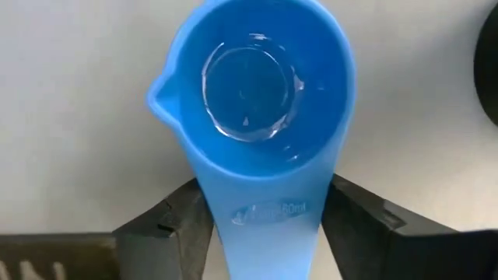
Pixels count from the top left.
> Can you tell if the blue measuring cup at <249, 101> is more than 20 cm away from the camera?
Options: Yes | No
No
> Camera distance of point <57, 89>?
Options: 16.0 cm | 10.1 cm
10.1 cm
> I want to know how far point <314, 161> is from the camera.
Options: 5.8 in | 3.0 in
3.0 in
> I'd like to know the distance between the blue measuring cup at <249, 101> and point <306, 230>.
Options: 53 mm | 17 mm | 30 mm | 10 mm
53 mm
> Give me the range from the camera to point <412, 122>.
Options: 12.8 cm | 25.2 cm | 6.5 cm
12.8 cm
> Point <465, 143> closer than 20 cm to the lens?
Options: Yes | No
Yes
